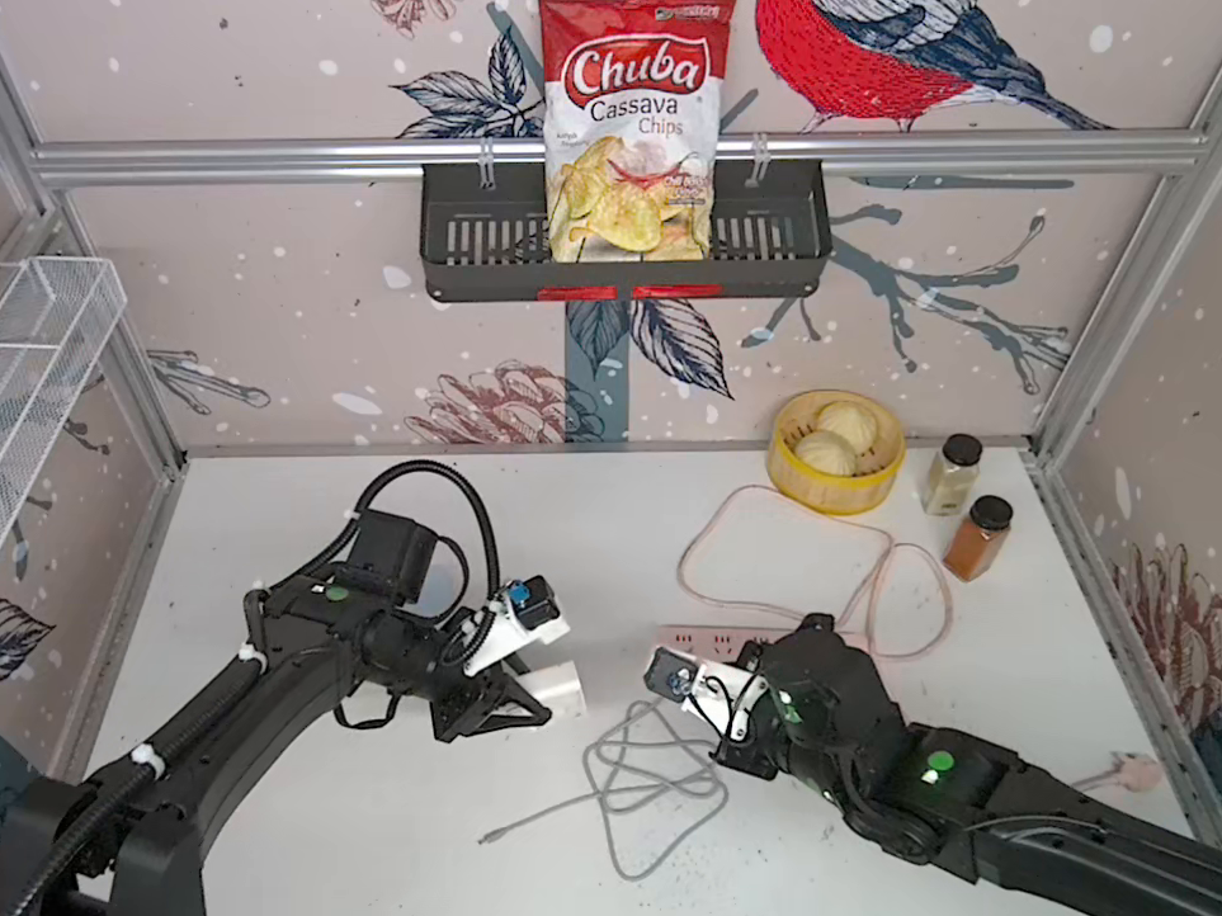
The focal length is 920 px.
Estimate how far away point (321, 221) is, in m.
1.05
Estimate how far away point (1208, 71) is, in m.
0.91
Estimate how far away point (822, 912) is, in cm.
85.7
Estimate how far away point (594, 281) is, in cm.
90.0
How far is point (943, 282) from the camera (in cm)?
112.3
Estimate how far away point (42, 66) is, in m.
0.89
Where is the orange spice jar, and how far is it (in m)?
(976, 544), 1.042 m
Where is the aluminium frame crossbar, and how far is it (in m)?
(934, 157), 0.960 m
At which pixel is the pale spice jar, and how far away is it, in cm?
(947, 489), 111.8 cm
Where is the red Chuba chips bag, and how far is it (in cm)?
(632, 80), 86.2 cm
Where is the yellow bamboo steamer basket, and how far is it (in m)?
(836, 453), 1.128 m
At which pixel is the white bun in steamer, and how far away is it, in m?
(843, 431), 1.173 m
